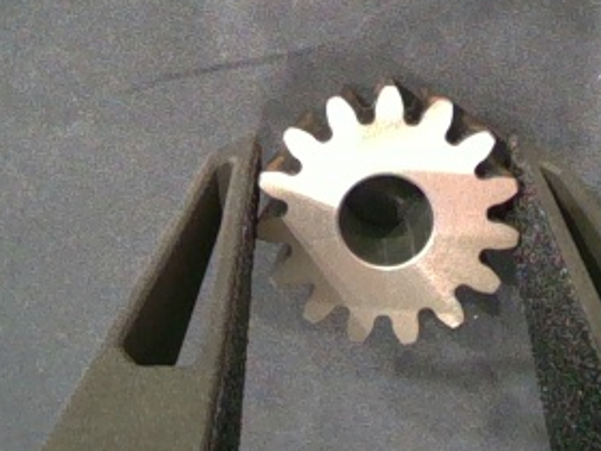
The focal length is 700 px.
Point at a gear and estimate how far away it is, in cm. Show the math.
Position in the image: (387, 228)
Endpoints: (389, 86), (389, 318)
Apparent span = 318 - 86 = 232 px
Real span ~ 3.8 cm
Depth = focal length * real span / apparent span = 700 * 3.8 / 232 = 11.5 cm
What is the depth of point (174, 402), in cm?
7.1
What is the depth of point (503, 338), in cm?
14.2
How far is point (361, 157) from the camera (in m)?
0.111
